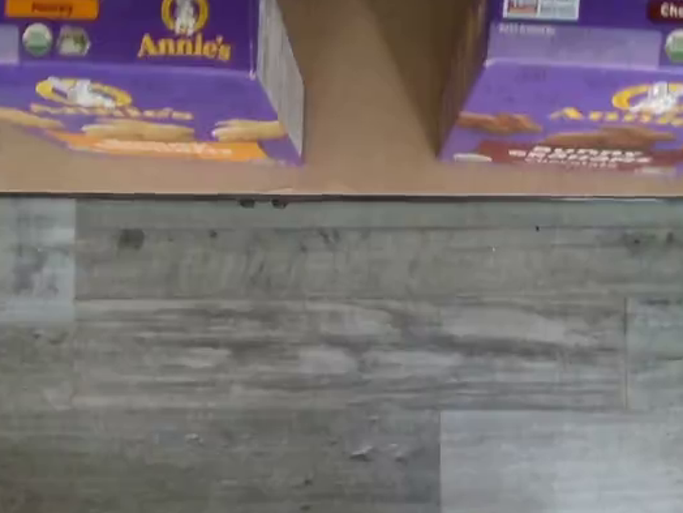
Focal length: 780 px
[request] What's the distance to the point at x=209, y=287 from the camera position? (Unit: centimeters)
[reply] roughly 53.7 centimeters
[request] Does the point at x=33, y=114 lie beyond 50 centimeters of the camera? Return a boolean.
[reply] false
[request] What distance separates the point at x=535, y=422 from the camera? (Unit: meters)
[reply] roughly 0.524 meters
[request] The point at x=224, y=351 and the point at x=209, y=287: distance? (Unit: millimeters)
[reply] roughly 45 millimeters
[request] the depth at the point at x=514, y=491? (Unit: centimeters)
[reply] roughly 52.3 centimeters
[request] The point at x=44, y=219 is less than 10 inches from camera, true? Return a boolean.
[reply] false
